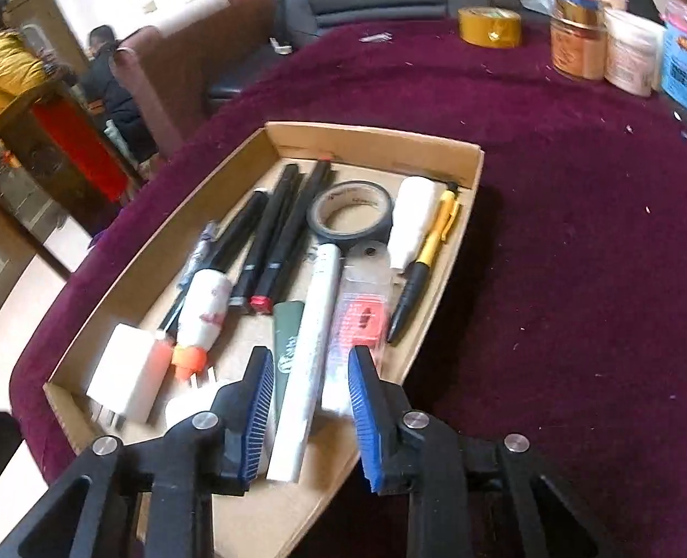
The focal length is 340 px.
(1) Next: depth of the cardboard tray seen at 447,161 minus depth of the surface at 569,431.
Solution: 89 mm
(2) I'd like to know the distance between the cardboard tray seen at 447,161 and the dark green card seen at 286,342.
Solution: 161 mm
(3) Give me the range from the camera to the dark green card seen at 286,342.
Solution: 178 mm
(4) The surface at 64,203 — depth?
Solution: 622 mm
